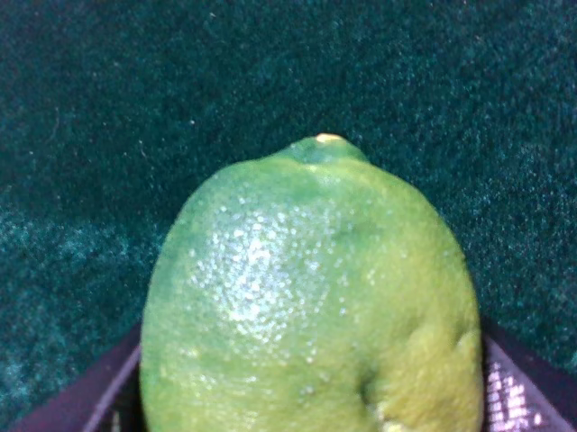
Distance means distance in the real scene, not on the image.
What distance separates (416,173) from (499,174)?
2.2 centimetres

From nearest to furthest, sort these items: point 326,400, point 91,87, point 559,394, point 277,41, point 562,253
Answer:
1. point 326,400
2. point 559,394
3. point 562,253
4. point 277,41
5. point 91,87

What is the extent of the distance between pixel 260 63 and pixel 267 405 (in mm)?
141

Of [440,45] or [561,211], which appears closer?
[561,211]

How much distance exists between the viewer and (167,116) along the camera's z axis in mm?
202

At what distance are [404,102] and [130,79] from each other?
110mm

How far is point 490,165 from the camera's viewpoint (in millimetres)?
152

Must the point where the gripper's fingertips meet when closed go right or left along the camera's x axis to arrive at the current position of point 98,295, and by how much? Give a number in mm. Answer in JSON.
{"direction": "left", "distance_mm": 68}

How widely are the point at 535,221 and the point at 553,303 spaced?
0.071ft

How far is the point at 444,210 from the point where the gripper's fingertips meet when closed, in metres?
0.062

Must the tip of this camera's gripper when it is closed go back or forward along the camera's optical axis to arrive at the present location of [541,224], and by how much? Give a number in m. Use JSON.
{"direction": "forward", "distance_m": 0.023}

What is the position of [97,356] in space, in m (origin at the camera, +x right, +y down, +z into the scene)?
(-0.034, 0.025, 0.099)

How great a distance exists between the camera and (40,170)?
0.216 m

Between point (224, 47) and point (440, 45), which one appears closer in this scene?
point (440, 45)

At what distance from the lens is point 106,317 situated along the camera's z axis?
0.182 meters

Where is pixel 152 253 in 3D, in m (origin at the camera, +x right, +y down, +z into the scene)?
(-0.045, 0.012, 0.184)

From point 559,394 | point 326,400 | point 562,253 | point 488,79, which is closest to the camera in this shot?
point 326,400

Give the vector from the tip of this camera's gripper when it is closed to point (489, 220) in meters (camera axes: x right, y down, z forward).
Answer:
(0.050, -0.030, 0.028)

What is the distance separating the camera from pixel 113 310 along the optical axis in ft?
0.597

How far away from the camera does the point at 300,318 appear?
8.0 cm

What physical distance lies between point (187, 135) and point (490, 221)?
4.20 inches

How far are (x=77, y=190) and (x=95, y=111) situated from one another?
0.034m

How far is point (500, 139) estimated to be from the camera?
0.154 meters

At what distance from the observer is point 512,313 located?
0.139 m

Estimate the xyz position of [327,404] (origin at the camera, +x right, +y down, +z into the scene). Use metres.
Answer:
(0.006, 0.027, 0.079)

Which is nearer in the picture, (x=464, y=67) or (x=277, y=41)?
(x=464, y=67)

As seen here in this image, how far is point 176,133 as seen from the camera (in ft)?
0.648
